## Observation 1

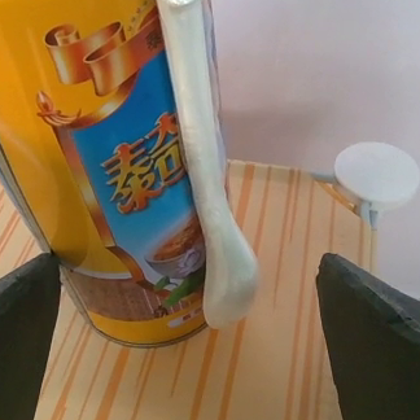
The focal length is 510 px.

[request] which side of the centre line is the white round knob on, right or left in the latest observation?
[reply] right
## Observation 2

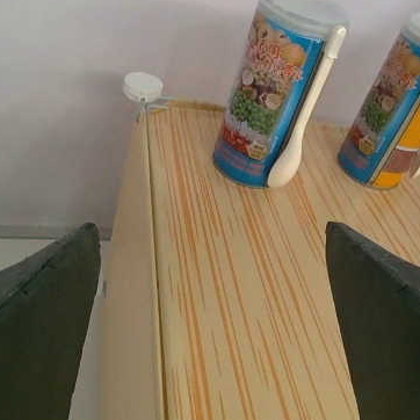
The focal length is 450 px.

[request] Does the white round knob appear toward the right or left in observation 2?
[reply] left
